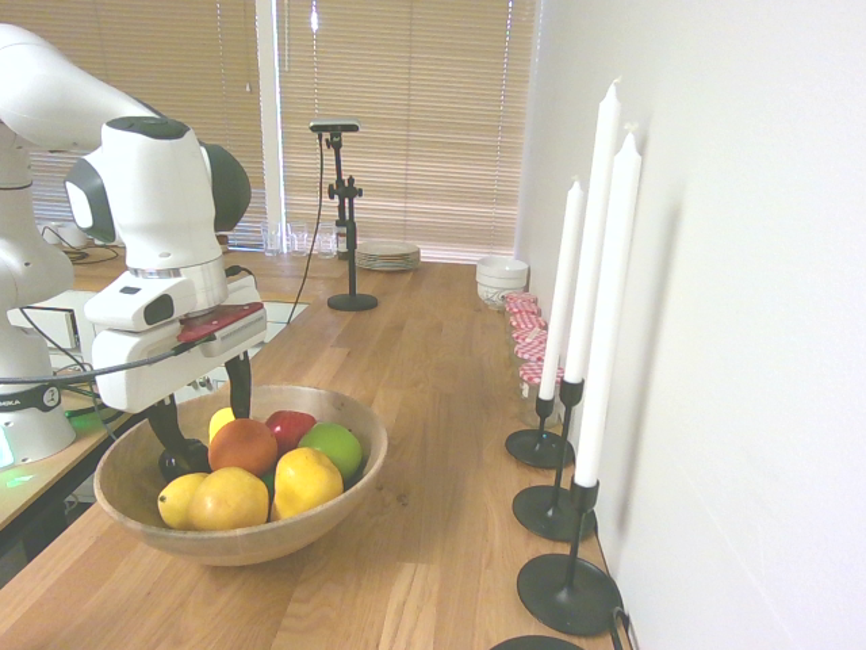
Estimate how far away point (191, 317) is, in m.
0.53
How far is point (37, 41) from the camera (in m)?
0.65
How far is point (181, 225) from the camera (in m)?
0.49
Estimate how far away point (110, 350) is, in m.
0.47
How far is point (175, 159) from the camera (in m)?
0.47
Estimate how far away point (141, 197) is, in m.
0.47
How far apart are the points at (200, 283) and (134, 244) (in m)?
0.07
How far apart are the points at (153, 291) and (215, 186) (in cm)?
16.0
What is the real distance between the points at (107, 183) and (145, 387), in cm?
19.2
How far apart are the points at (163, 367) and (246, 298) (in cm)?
12.7
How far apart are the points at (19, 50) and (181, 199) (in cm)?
37.0
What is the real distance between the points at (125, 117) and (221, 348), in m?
0.24
